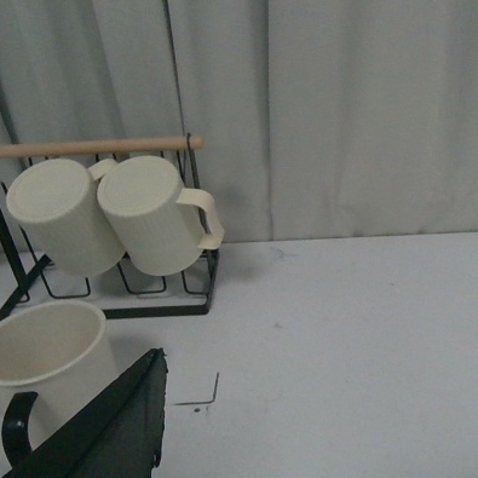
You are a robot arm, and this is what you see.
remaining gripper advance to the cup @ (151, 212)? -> 30.0 cm ahead.
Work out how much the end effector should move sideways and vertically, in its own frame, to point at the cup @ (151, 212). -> Move the gripper 14.2 cm to the left and 11.7 cm down.
